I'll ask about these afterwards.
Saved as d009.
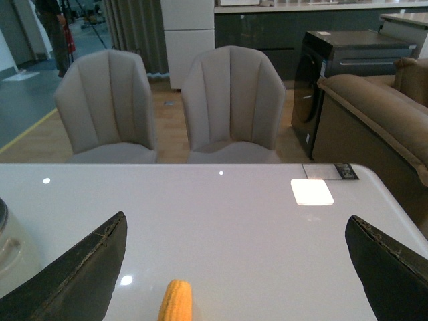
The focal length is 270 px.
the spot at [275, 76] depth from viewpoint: 1.129 meters
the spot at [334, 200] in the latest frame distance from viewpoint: 0.641 meters
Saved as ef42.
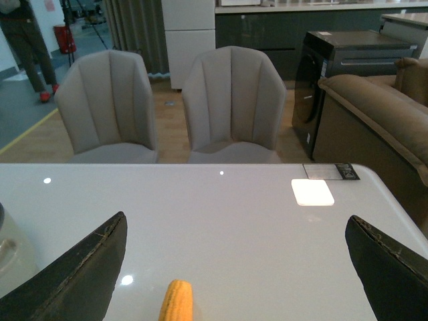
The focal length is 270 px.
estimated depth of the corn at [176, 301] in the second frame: 0.369 meters
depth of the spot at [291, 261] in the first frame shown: 0.496 meters
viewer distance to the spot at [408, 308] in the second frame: 0.073 meters
